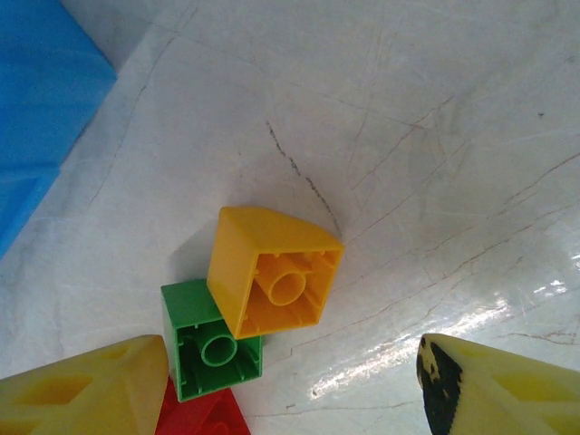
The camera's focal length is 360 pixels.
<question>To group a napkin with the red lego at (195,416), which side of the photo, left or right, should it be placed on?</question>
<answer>left</answer>
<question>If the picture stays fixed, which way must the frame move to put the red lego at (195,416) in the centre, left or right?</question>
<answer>left</answer>
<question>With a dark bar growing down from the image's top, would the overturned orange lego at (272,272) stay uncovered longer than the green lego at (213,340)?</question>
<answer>no</answer>
